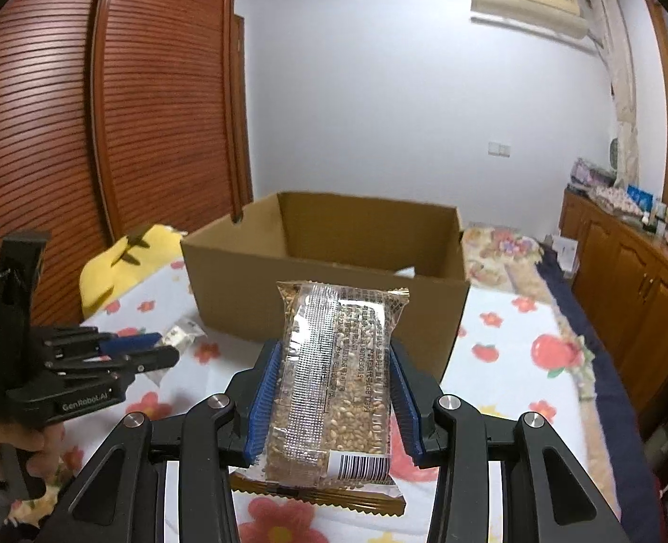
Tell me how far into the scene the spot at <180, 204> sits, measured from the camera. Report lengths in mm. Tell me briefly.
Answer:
The spot at <180, 204> appears at a camera distance of 998mm.
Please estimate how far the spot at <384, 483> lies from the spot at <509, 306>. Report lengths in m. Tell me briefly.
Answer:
From the spot at <384, 483> to the spot at <509, 306> it is 0.393m.
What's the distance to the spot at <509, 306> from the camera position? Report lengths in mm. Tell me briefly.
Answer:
The camera sees the spot at <509, 306> at a depth of 381mm.
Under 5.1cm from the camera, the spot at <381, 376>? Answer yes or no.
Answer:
No
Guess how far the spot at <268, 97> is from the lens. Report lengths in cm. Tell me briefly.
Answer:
In this image, the depth of the spot at <268, 97> is roughly 200.6cm.
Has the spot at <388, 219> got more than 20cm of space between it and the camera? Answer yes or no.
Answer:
Yes
